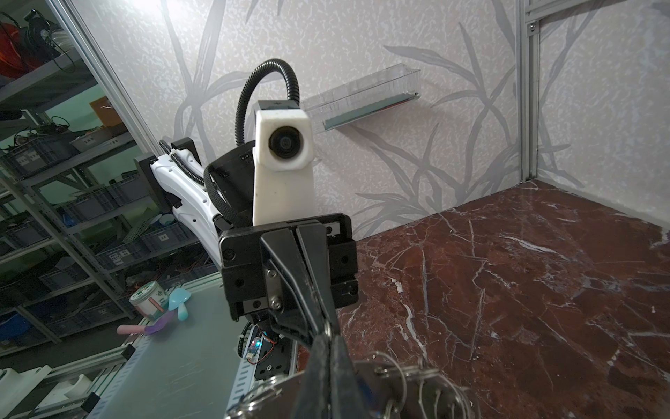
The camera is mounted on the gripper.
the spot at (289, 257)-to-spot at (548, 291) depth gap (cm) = 26
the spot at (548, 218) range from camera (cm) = 53
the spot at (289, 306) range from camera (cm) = 16
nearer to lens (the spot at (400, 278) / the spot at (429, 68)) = spot at (400, 278)
